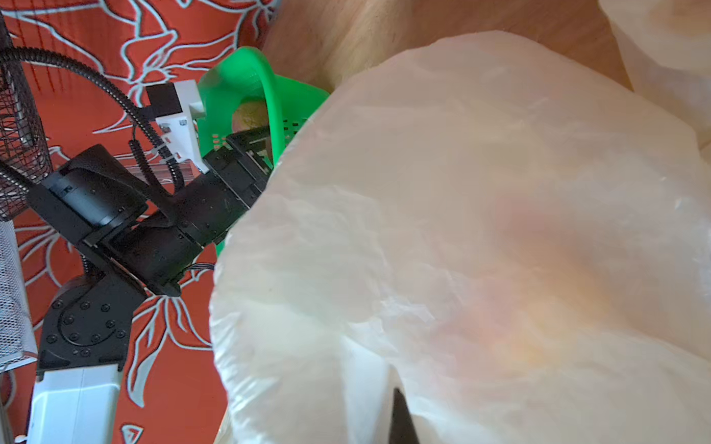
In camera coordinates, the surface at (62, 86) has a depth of 54.3 cm.
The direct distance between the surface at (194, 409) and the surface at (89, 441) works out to 48.7 cm.
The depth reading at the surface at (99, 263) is 32.4 cm.
